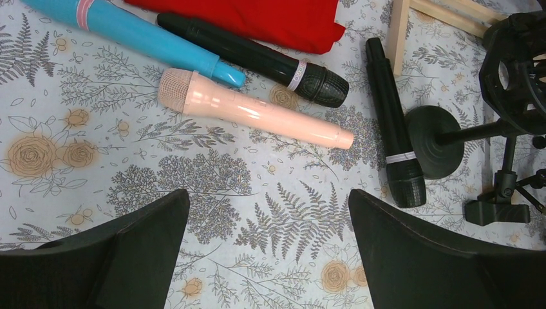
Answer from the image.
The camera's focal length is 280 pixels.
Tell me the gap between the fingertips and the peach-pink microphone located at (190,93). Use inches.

About 6.8 inches.

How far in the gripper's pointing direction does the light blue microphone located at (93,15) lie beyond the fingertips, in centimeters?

About 20.1 centimeters.

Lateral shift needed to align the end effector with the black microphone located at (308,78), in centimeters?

4.1 centimeters right.

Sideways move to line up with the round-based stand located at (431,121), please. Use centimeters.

22.6 centimeters right.

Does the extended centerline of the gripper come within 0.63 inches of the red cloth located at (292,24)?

No.

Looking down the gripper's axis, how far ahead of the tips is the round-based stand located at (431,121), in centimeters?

About 21.0 centimeters.

